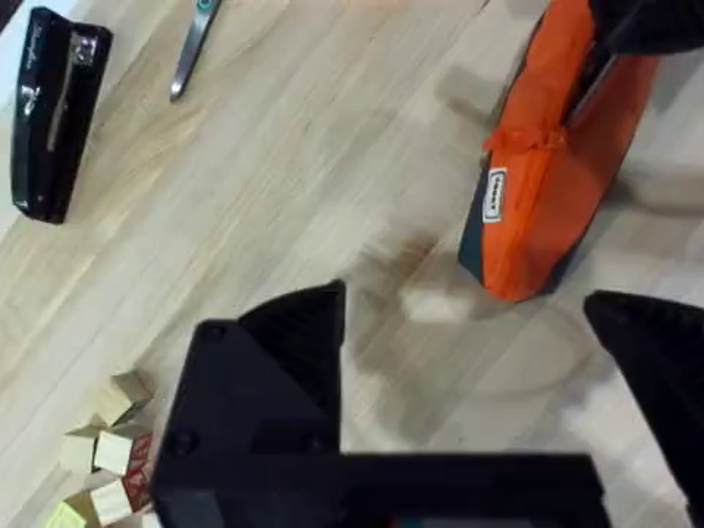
What depth does the camera see the black stapler seen at (50,109) at? -> about 46.0 centimeters
Now find how far the black stapler seen at (50,109) is from the bag seen at (549,163). -> about 40.9 centimeters
Please report the distance between the lens and the bag seen at (549,163). -> about 31.9 centimeters
Work out how far the point at (536,333) is from the camera's viewpoint. -> about 40.0 centimeters
Kindly provide the distance between the point at (82,387) and the point at (59,260). -> about 11.9 centimeters
Depth estimate for the point at (59,260), please. -> about 48.9 centimeters
How long would a straight line from the point at (140,294) to the point at (663,291) be? -> about 42.0 centimeters
Quick one: depth of the point at (663,291)? -> about 38.7 centimeters
